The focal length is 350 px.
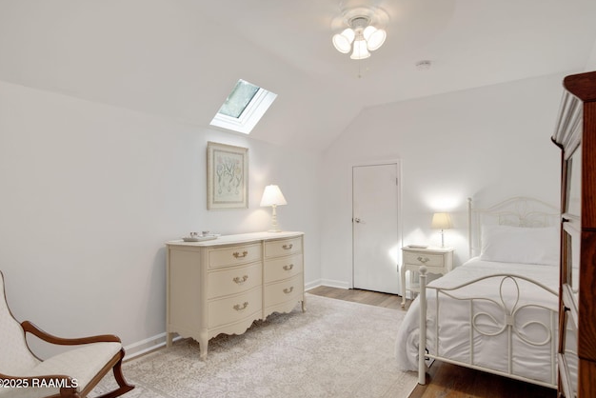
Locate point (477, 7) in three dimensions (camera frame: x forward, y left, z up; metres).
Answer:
(2.43, -1.26, 1.35)

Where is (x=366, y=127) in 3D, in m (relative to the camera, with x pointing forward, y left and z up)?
(5.02, -0.98, 1.04)

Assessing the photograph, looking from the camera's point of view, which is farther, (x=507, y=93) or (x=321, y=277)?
(x=321, y=277)

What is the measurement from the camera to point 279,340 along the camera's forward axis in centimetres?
319

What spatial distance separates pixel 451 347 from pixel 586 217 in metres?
2.00

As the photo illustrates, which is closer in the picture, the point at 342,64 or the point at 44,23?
the point at 44,23

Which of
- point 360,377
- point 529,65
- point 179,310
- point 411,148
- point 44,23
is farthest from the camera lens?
point 411,148

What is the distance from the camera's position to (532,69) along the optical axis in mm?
3645

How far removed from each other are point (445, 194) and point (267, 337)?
2768 mm

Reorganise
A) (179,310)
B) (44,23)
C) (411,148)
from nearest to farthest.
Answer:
1. (44,23)
2. (179,310)
3. (411,148)

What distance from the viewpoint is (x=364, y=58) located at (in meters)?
2.98

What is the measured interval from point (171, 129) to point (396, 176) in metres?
2.96

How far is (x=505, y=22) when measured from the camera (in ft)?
8.71

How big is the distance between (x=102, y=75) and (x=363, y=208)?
3610 millimetres

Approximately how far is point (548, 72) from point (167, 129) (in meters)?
4.00

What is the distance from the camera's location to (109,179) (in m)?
2.76

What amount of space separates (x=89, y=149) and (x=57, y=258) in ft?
2.72

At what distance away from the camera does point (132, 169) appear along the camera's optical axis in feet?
9.59

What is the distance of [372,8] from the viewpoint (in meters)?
2.37

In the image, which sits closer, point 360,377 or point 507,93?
point 360,377

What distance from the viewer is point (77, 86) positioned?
252 cm

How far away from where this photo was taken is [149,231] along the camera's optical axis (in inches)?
120

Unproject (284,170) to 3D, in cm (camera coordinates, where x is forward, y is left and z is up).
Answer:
(473, 19, 38)
